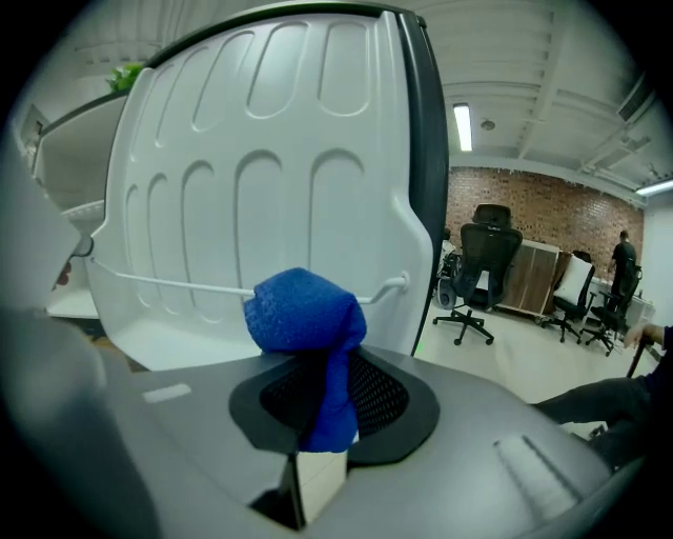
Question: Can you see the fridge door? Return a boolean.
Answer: True

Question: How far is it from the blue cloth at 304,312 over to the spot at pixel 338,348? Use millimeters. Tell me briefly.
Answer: Roughly 35 millimeters in a straight line.

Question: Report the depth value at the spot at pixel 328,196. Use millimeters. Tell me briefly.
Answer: It's roughly 104 millimeters from the lens.

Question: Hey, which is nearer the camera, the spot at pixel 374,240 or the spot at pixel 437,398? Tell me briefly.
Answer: It's the spot at pixel 437,398.

